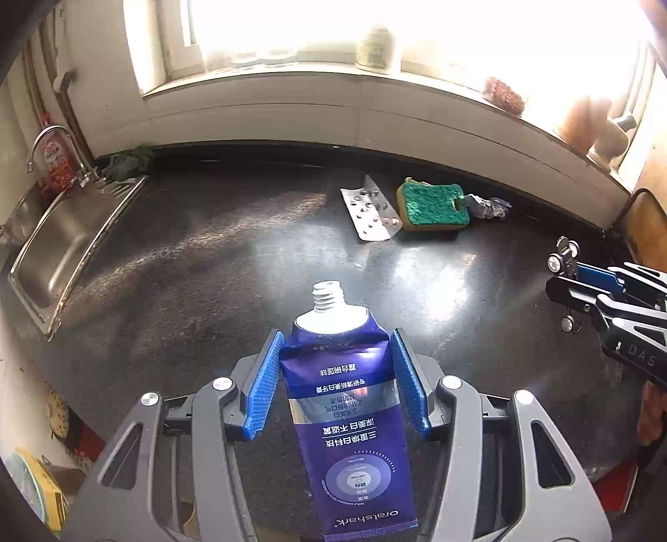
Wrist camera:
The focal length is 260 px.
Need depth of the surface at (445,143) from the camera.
about 35 centimetres
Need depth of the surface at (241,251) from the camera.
about 31 centimetres
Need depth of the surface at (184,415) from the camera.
about 6 centimetres
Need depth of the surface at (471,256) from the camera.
about 33 centimetres
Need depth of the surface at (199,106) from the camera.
about 35 centimetres
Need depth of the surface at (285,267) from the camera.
about 30 centimetres
